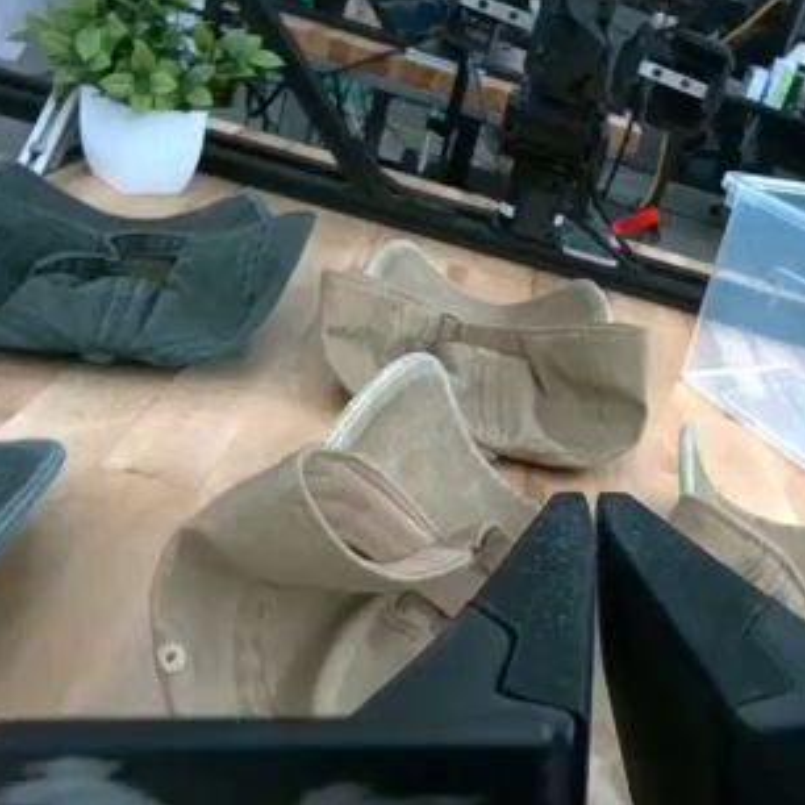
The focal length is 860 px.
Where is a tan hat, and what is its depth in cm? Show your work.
Position in the image: (545, 361)
Endpoints: (321, 317), (644, 391)
Size in the image = sqrt((644 - 321)^2 + (391 - 317)^2) = 331 px
Physical size ≈ 18.3 cm
Depth = focal length * physical size / size in the image = 860 * 18.3 / 331 = 47.5 cm
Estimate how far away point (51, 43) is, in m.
0.568
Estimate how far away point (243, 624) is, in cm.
23.6
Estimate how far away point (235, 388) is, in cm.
44.9
